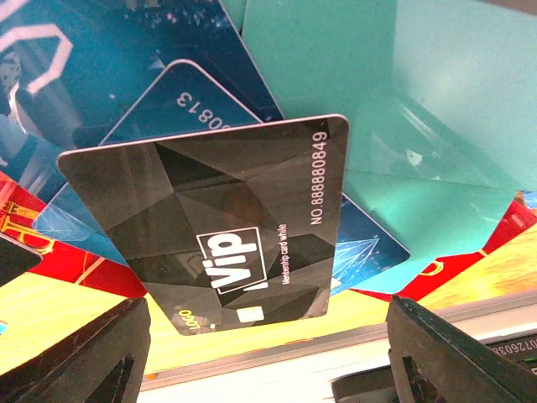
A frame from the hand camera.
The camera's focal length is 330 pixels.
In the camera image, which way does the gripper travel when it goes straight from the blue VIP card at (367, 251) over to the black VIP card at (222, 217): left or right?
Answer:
Left.
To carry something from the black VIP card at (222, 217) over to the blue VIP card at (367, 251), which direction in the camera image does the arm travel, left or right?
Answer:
Right.
